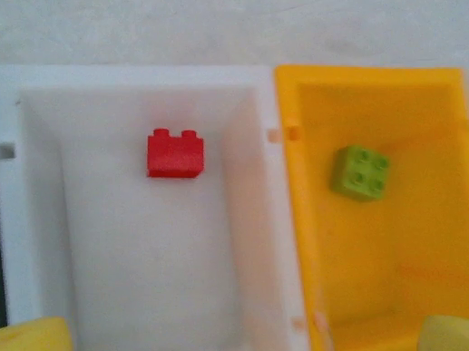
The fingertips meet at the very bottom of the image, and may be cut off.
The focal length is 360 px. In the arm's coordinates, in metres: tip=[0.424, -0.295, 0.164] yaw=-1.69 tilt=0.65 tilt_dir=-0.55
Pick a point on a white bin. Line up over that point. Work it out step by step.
White bin: at (10, 209)
Going straight down, the gripper lands at: (175, 283)
Error right in the picture ≈ -0.073 m
Error up in the picture ≈ 0.038 m
Picture right, in the arm's axes = (cos(yaw), sin(yaw)) = (cos(-1.69), sin(-1.69)) = (-0.119, -0.993)
Picture up, in the arm's axes = (-sin(yaw), cos(yaw)) = (0.993, -0.119)
Move = error right × picture right + error up × picture up = -0.073 × (-0.119, -0.993) + 0.038 × (0.993, -0.119) = (0.046, 0.068) m
Target = tip + move = (0.424, -0.295) + (0.046, 0.068) = (0.470, -0.227) m
Length of the move = √(0.046² + 0.068²) = 0.082 m
Lined up before moving (within 0.02 m)? 0.082 ≥ 0.02, so no
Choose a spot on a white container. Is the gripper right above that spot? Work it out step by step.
White container: at (129, 255)
Going straight down, the gripper lands at: (175, 283)
Error right in the picture ≈ -0.028 m
Error up in the picture ≈ 0.018 m
Picture right, in the arm's axes = (cos(yaw), sin(yaw)) = (cos(-1.69), sin(-1.69)) = (-0.119, -0.993)
Picture up, in the arm's axes = (-sin(yaw), cos(yaw)) = (0.993, -0.119)
Move = error right × picture right + error up × picture up = -0.028 × (-0.119, -0.993) + 0.018 × (0.993, -0.119) = (0.021, 0.026) m
Target = tip + move = (0.424, -0.295) + (0.021, 0.026) = (0.445, -0.269) m
Length of the move = √(0.021² + 0.026²) = 0.033 m
Lined up (within 0.02 m)? 0.033 ≥ 0.02, so no
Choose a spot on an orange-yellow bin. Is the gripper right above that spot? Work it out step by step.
Orange-yellow bin: at (409, 264)
Going straight down, the gripper lands at: (175, 283)
Error right in the picture ≈ 0.161 m
Error up in the picture ≈ 0.009 m
Picture right, in the arm's axes = (cos(yaw), sin(yaw)) = (cos(-1.69), sin(-1.69)) = (-0.119, -0.993)
Picture up, in the arm's axes = (-sin(yaw), cos(yaw)) = (0.993, -0.119)
Move = error right × picture right + error up × picture up = 0.161 × (-0.119, -0.993) + 0.009 × (0.993, -0.119) = (-0.010, -0.161) m
Target = tip + move = (0.424, -0.295) + (-0.010, -0.161) = (0.414, -0.456) m
Length of the move = √((-0.010)² + (-0.161)²) = 0.161 m
Lined up (within 0.02 m)? 0.161 ≥ 0.02, so no
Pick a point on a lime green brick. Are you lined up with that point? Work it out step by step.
Lime green brick: at (361, 171)
Going straight down, the gripper lands at: (175, 283)
Error right in the picture ≈ 0.121 m
Error up in the picture ≈ 0.072 m
Picture right, in the arm's axes = (cos(yaw), sin(yaw)) = (cos(-1.69), sin(-1.69)) = (-0.119, -0.993)
Picture up, in the arm's axes = (-sin(yaw), cos(yaw)) = (0.993, -0.119)
Move = error right × picture right + error up × picture up = 0.121 × (-0.119, -0.993) + 0.072 × (0.993, -0.119) = (0.057, -0.129) m
Target = tip + move = (0.424, -0.295) + (0.057, -0.129) = (0.481, -0.424) m
Length of the move = √(0.057² + (-0.129)²) = 0.141 m
Lined up (within 0.02 m)? 0.141 ≥ 0.02, so no
